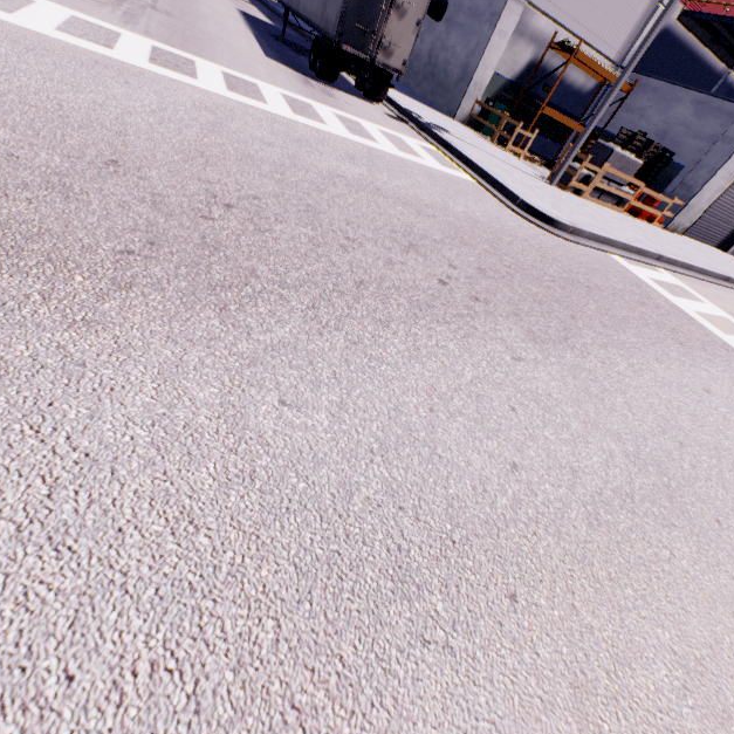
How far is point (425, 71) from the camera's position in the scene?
21328 millimetres

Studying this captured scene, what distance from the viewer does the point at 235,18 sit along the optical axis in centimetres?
1846

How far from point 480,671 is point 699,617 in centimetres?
178

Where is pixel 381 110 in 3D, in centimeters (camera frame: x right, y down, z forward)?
(52, -942, 1380)

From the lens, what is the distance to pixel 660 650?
2168 millimetres

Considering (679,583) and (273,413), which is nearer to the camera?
(273,413)

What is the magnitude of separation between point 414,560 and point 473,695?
0.59 meters

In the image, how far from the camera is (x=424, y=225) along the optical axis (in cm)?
612

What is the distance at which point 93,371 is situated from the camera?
2.11 meters

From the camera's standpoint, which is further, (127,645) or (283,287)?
(283,287)

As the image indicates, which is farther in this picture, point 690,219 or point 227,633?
point 690,219

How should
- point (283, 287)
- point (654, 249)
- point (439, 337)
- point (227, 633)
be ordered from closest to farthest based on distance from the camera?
1. point (227, 633)
2. point (283, 287)
3. point (439, 337)
4. point (654, 249)

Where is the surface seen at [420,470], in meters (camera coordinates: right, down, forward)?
(0.35, 0.68, 2.47)

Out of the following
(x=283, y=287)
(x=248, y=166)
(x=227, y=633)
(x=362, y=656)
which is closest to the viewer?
(x=227, y=633)

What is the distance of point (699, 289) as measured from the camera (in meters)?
11.2

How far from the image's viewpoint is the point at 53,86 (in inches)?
185

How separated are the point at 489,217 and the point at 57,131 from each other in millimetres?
7322

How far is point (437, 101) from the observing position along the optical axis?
20.3 meters

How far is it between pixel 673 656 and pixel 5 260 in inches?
188

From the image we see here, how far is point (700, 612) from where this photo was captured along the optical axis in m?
2.47

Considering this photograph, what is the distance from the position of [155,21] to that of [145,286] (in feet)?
40.2

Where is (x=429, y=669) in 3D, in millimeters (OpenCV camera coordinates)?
(278, 1351, 1674)

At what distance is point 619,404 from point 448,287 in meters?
2.33
